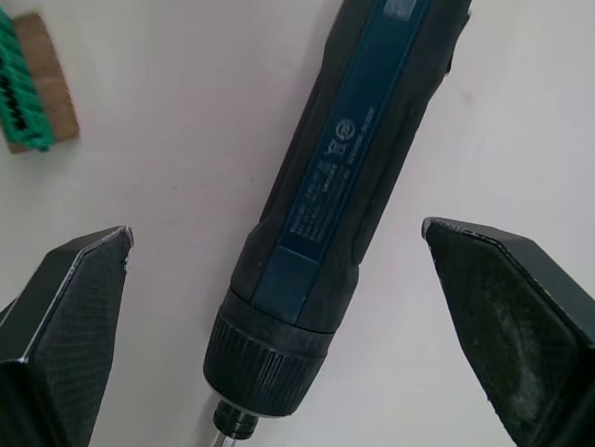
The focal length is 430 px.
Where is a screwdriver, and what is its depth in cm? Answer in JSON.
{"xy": [401, 19], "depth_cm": 11.9}
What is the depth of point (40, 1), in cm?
14.9
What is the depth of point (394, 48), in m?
0.12
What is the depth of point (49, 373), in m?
0.06
